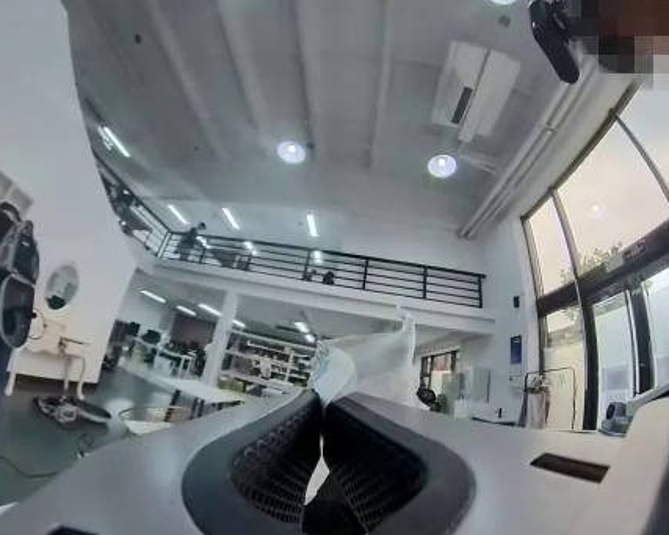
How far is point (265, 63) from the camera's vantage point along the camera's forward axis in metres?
3.936

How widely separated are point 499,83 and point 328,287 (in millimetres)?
4655

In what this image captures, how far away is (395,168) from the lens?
5.449 m

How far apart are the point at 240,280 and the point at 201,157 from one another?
428.3 centimetres

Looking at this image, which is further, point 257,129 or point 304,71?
point 257,129

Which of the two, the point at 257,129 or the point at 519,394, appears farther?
the point at 257,129

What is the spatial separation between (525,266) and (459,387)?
2.684 metres

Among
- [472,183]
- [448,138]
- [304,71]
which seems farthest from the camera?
[472,183]

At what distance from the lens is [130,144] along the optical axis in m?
5.364

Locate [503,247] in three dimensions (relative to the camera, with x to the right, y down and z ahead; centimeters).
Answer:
(343.1, -40.6, 427.3)

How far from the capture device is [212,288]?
468.5cm

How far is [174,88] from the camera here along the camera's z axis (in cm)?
414.3

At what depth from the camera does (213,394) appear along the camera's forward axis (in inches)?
79.93

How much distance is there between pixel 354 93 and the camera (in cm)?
420.4

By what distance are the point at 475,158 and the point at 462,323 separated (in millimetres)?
3141

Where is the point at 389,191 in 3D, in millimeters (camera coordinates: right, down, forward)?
(1398, -1925, 5800)

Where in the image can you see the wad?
[370,344]

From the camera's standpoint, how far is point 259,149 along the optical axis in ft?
19.314
